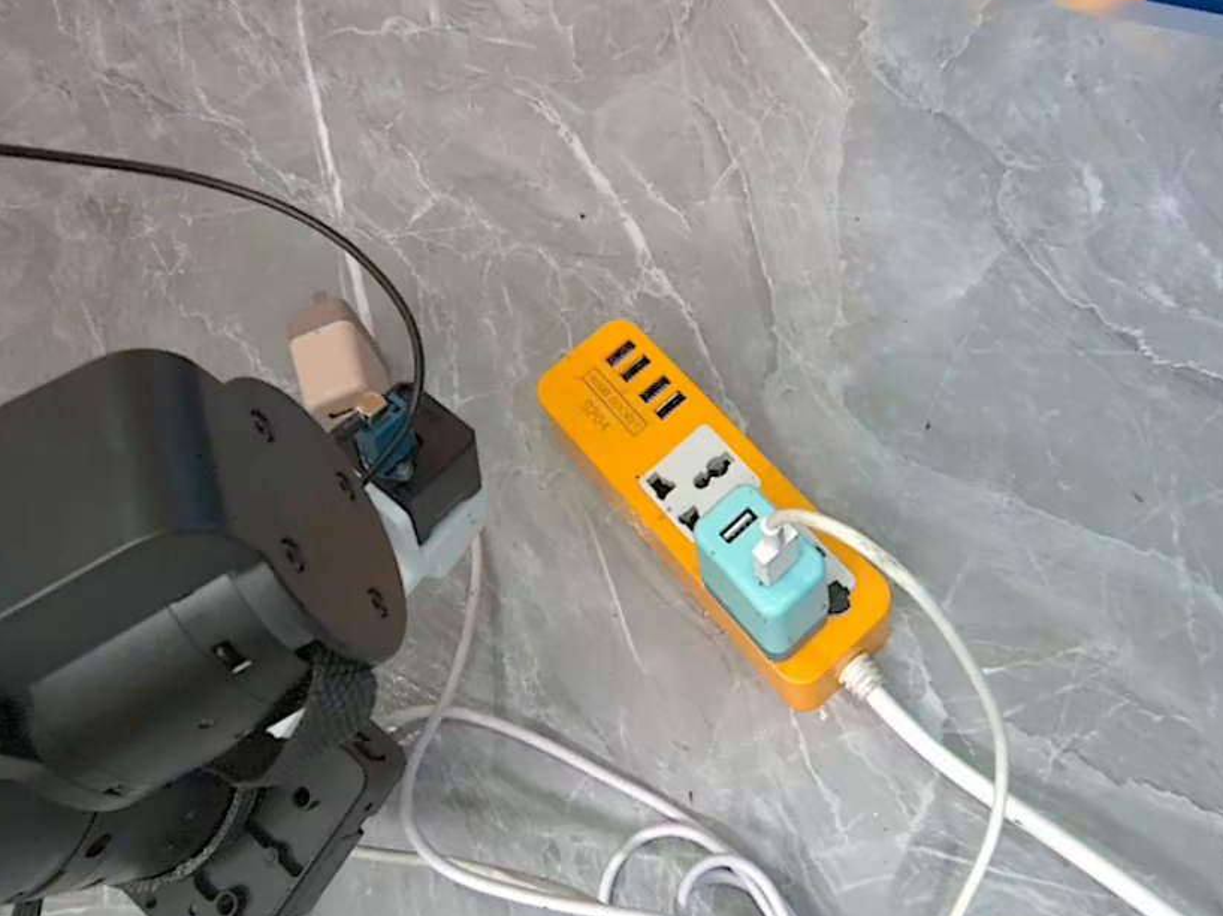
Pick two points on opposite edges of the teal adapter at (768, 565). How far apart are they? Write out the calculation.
True size ≈ 3.3 cm
Endpoints: (724, 606), (806, 532)
Size in the image = √((806 − 724)² + (606 − 532)²) = 110 px
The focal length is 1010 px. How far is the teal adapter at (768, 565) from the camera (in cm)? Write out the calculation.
Depth = focal length × true size / size in the image = 1010 × 3.3 / 110 = 30.3 cm
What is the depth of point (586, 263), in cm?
45.8
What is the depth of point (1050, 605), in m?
0.37
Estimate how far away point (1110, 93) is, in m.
0.46
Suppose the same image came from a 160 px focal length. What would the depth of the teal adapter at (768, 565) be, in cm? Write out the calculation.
Depth = focal length × true size / size in the image = 160 × 3.3 / 110 = 4.8 cm
